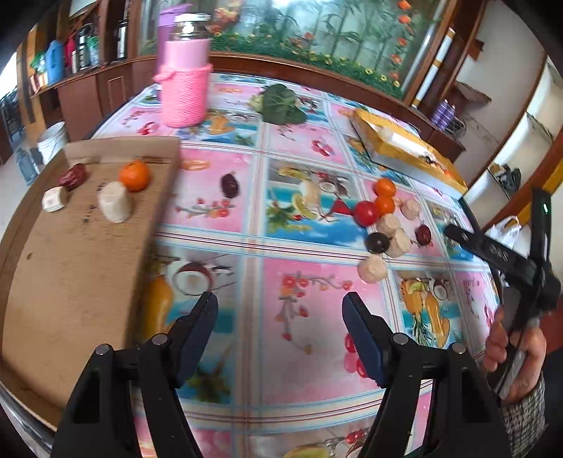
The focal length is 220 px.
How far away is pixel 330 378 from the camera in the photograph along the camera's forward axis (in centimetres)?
14.3

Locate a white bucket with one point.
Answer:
[52, 141]

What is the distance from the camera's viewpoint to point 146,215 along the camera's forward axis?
18.5 cm

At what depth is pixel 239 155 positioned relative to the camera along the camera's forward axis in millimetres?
270

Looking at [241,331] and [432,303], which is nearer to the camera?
[241,331]

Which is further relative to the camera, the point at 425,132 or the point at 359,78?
the point at 425,132

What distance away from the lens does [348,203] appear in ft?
0.875

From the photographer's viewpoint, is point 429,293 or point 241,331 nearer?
point 241,331

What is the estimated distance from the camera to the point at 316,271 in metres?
0.199

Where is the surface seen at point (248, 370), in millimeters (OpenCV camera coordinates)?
(-23, 98, 136)

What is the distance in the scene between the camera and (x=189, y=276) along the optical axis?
0.550 feet

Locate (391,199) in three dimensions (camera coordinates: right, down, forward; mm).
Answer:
(146, -49, 256)

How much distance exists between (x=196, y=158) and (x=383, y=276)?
25.9cm

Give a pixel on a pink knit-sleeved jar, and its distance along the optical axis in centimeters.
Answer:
(184,81), 22.0 centimeters

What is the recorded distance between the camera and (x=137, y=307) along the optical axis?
133 millimetres

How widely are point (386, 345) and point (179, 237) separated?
18.3cm

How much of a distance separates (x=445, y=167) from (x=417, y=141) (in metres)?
0.108

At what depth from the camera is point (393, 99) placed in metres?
1.063

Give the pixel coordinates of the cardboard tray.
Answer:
(70, 274)

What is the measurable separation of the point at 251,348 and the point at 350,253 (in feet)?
0.457
